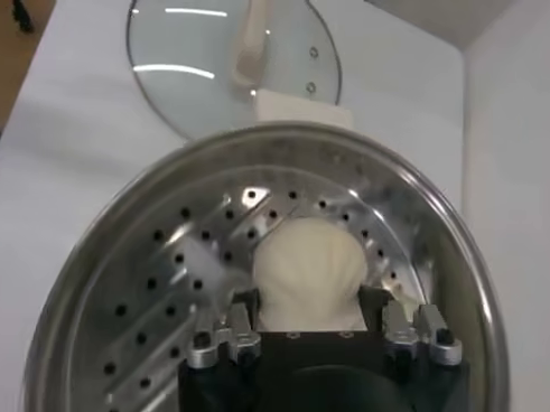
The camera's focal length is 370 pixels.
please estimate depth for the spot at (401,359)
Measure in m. approx. 0.146 meters
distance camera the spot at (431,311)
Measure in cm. approx. 17.7 centimeters
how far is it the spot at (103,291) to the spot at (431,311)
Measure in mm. approx. 198 millimeters
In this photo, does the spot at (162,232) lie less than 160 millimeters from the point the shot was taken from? no
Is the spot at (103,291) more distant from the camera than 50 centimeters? no
